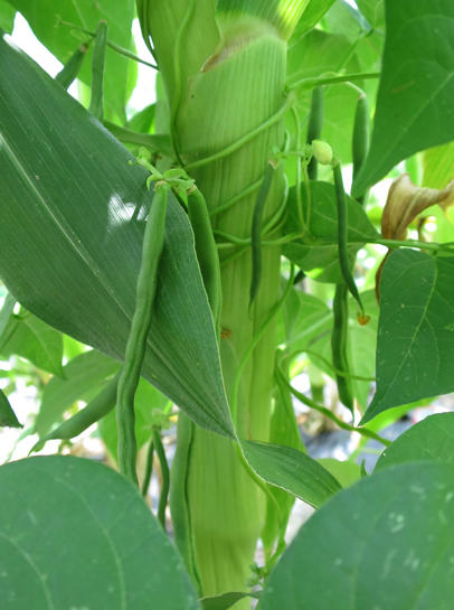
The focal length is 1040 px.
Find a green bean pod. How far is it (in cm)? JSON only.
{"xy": [139, 334], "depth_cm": 45.0}
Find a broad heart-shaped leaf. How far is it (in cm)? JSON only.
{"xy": [324, 231], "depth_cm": 57.1}
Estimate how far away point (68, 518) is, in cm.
36.5
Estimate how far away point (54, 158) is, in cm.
48.0
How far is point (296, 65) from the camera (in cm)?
69.7
